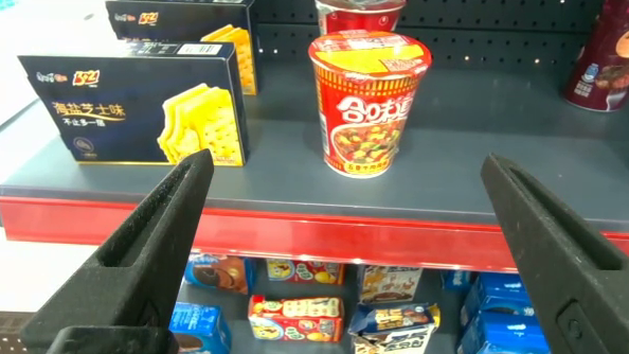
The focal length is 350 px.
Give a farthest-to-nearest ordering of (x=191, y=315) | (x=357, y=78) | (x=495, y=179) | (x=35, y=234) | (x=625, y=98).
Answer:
(x=191, y=315) → (x=625, y=98) → (x=35, y=234) → (x=357, y=78) → (x=495, y=179)

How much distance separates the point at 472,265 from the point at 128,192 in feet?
0.94

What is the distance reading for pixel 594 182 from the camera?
302mm

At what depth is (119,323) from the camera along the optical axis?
6.6 centimetres

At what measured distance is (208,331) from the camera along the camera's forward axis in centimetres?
50.8

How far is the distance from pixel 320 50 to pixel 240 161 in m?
0.12

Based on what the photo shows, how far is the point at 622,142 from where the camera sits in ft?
1.15

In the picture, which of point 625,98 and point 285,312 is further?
point 285,312

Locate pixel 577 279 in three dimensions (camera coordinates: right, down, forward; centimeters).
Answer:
(6.0, 2.3, 7.7)

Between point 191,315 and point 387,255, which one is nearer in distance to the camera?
point 387,255

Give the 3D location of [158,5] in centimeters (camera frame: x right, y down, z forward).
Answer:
(-16.7, -18.3, 37.2)

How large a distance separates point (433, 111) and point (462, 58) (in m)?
0.13

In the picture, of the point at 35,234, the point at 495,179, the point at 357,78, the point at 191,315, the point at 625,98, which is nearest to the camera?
the point at 495,179

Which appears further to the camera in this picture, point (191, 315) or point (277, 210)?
point (191, 315)

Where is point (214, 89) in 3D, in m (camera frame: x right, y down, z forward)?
(-0.077, -0.067, 0.268)

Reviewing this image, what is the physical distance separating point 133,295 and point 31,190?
0.30 meters

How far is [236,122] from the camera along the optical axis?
284mm

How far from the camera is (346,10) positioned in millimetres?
338

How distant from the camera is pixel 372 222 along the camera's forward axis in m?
0.27

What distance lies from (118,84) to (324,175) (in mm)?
181

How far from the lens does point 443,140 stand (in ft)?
1.13

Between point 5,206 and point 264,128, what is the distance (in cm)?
23.1

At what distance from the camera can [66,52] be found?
0.27 m
